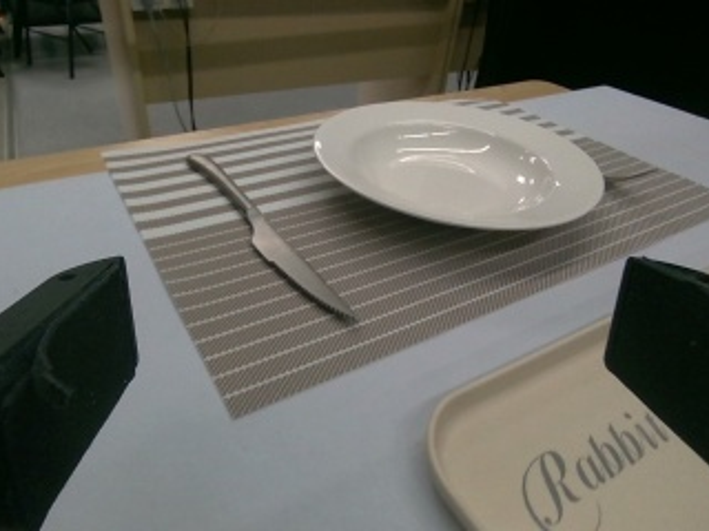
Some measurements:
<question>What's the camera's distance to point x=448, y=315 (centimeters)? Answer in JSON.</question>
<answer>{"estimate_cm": 27.6}</answer>
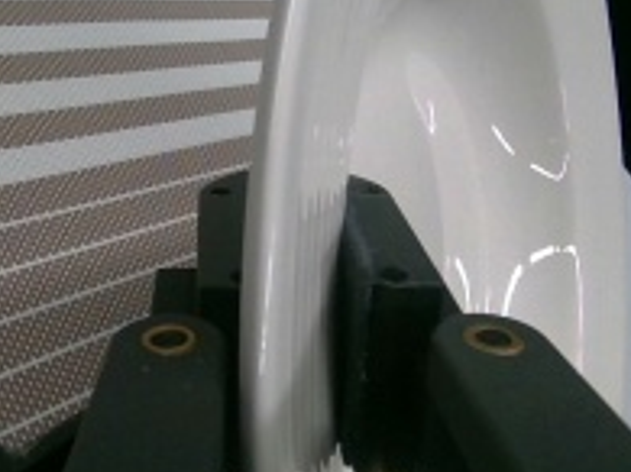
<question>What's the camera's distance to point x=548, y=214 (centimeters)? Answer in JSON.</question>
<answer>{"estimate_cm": 21.5}</answer>
